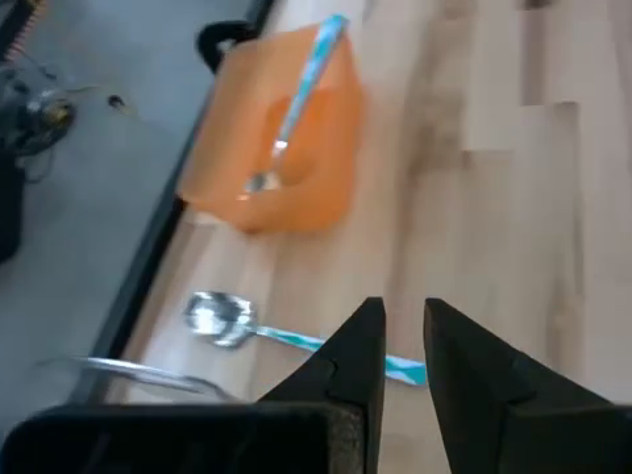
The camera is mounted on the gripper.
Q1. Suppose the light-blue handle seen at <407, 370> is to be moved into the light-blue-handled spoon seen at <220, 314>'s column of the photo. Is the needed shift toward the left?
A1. yes

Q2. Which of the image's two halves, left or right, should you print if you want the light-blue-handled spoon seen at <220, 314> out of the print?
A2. right

